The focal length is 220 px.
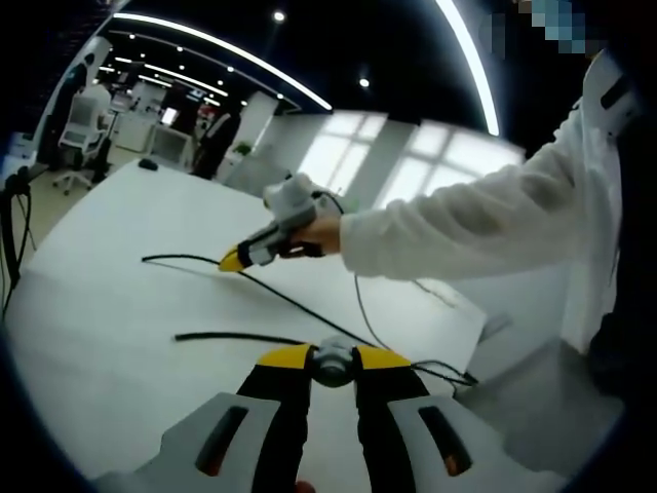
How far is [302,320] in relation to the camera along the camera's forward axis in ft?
1.16

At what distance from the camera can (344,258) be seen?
1.061ft

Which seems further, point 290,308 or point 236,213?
point 236,213

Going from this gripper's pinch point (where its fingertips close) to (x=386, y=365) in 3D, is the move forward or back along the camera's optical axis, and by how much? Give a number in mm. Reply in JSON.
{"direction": "back", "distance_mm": 36}

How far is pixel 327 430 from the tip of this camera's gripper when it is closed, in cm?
15.0

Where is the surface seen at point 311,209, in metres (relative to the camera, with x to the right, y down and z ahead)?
(-0.030, -0.058, 0.315)

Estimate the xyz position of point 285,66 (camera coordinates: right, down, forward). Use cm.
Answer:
(-86.3, -341.3, 294.6)

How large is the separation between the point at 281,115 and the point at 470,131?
17.245 feet

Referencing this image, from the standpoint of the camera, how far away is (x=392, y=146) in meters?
2.98

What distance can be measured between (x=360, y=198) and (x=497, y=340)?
8.814 feet

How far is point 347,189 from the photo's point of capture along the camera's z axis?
343.7 centimetres

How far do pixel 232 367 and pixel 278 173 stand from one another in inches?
57.88

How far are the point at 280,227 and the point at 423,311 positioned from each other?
641 mm

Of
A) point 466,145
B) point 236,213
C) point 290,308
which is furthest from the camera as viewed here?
point 466,145

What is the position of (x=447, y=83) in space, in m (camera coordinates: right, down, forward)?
(1.527, -2.181, 1.953)

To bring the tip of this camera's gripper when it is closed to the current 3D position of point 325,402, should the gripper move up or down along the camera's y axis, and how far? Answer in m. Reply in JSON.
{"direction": "down", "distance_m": 0.126}

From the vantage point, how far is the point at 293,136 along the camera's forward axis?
4838 mm

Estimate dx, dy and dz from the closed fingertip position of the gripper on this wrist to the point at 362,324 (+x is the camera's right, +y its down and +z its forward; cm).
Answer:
(6.3, 10.5, 32.9)

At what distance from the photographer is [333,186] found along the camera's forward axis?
3.65 meters

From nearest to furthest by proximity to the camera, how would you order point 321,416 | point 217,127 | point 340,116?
point 321,416
point 217,127
point 340,116

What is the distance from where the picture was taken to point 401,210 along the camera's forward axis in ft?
0.96

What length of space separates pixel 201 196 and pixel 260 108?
5.24m

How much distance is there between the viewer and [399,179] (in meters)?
2.85

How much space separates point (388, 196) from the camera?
9.629ft

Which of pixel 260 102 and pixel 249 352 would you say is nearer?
pixel 249 352

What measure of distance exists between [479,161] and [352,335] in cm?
277.8

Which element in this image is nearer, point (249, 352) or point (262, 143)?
point (249, 352)
